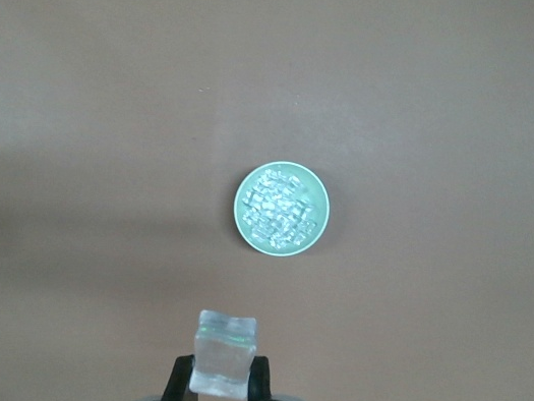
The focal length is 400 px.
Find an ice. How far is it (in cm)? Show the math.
Position in the image: (226, 339)
Edges: (217, 395), (230, 316)
Span in the image = √((230 - 217)² + (395 - 316)²) = 80 px
Actual span ≈ 3.1 cm
Distance = focal length × actual span / span in the image = 400 × 3.1 / 80 = 15.5 cm
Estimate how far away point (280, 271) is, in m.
0.625
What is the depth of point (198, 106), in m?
0.583
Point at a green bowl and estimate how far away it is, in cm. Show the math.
Position in the image: (313, 192)
Edges: (234, 209), (329, 209)
Span in the image = 329 - 234 = 95 px
Actual span ≈ 13.6 cm
Distance = focal length × actual span / span in the image = 400 × 13.6 / 95 = 57.3 cm
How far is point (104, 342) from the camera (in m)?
0.647
